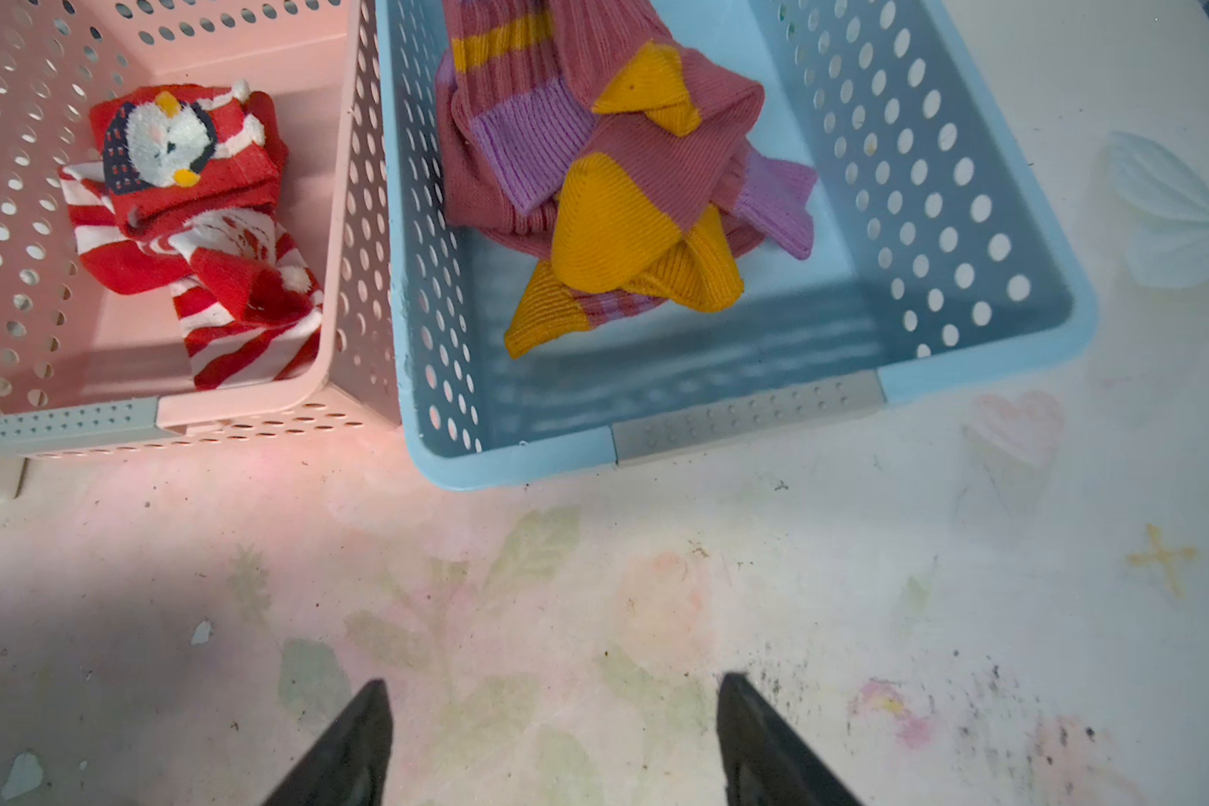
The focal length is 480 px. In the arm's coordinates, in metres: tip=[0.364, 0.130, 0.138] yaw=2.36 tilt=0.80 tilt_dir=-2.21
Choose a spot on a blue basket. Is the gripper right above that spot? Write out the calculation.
Blue basket: at (937, 294)
Going straight down, the gripper lands at: (583, 639)
Gap right in the picture: about 0.147 m
Gap up in the picture: about 0.126 m
Picture right, in the arm's axes = (cos(yaw), sin(yaw)) = (cos(2.36), sin(2.36)) = (-0.710, 0.704)
Picture up, in the arm's axes = (-sin(yaw), cos(yaw)) = (-0.704, -0.710)
Move = gap right * picture right + gap up * picture up = 0.147 * (-0.710, 0.704) + 0.126 * (-0.704, -0.710) = (-0.193, 0.014) m
Target = tip + move = (0.364, 0.130) + (-0.193, 0.014) = (0.171, 0.144) m
Length of the move = sqrt((-0.193)^2 + 0.014^2) = 0.194 m
Lined up (within 0.02 m)? 0.194 >= 0.02, so no
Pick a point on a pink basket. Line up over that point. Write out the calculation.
Pink basket: at (0, 357)
Going straight down, the gripper lands at: (583, 639)
Gap right in the picture: about -0.289 m
Gap up in the picture: about 0.121 m
Picture right, in the arm's axes = (cos(yaw), sin(yaw)) = (cos(2.36), sin(2.36)) = (-0.710, 0.704)
Picture up, in the arm's axes = (-sin(yaw), cos(yaw)) = (-0.704, -0.710)
Move = gap right * picture right + gap up * picture up = -0.289 * (-0.710, 0.704) + 0.121 * (-0.704, -0.710) = (0.120, -0.289) m
Target = tip + move = (0.364, 0.130) + (0.120, -0.289) = (0.484, -0.159) m
Length of the move = sqrt(0.120^2 + (-0.289)^2) = 0.313 m
Lined up before the move (within 0.02 m)? 0.313 >= 0.02, so no
